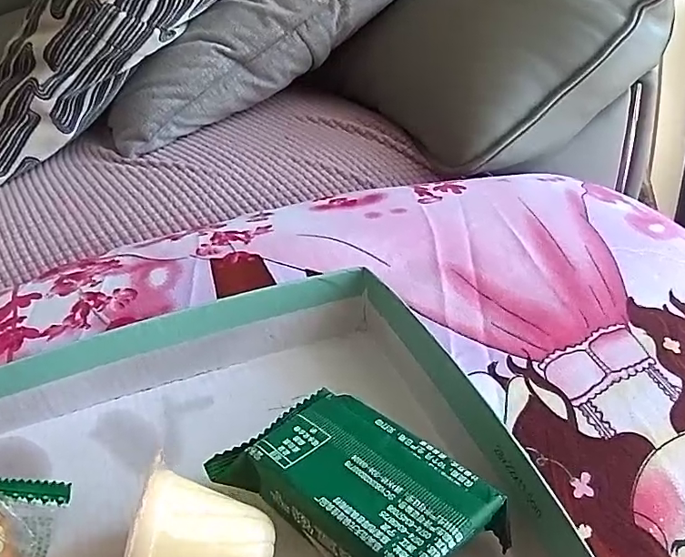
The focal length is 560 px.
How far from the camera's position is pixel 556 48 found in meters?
0.405

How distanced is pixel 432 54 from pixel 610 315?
0.289 m

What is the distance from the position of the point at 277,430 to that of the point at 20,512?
3.42 inches

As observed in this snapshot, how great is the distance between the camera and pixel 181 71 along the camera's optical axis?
0.435 metres

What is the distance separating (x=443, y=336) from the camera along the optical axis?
241 mm

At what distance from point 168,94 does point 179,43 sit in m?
0.052

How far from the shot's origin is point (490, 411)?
0.163m

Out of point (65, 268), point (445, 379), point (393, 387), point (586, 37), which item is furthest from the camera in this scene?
point (586, 37)

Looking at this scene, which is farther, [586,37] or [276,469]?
[586,37]

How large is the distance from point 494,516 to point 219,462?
8.4 centimetres

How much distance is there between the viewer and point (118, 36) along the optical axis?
38.7cm

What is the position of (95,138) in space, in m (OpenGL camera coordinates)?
(-0.215, 0.140, -0.473)

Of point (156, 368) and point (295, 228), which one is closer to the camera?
point (156, 368)

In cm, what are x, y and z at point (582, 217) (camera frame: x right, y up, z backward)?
(15.3, 4.7, -33.6)

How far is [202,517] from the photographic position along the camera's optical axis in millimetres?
127

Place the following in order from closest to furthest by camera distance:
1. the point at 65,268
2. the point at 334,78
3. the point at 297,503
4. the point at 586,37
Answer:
the point at 297,503 → the point at 65,268 → the point at 586,37 → the point at 334,78

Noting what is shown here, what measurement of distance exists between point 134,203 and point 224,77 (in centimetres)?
14.6

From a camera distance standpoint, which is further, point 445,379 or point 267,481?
point 445,379

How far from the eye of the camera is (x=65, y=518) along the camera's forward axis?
0.160m

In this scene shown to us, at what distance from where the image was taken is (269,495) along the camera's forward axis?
15.2 centimetres

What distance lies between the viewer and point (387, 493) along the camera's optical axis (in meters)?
0.139

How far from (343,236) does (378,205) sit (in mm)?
49

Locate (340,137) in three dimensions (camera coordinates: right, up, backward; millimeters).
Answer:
(3, 117, -456)
